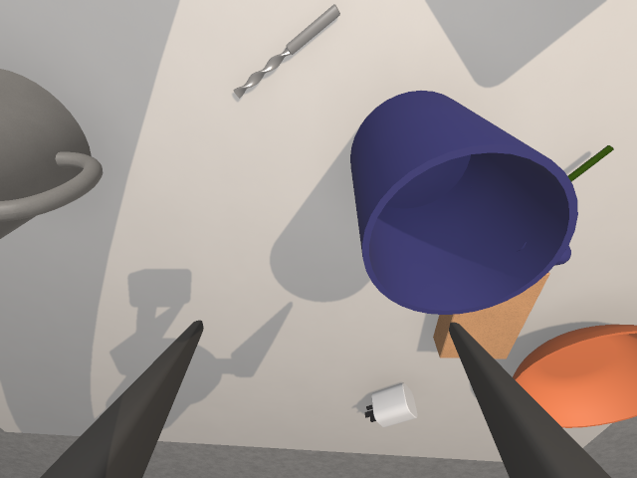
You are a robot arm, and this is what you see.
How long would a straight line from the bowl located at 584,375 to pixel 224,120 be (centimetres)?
45.7 cm
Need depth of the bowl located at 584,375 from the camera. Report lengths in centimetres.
35.2 cm
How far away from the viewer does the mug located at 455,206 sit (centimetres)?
21.5 cm
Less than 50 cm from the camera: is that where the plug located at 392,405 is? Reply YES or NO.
YES
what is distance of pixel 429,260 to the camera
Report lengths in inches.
7.4 in
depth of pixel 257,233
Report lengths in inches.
10.4 in
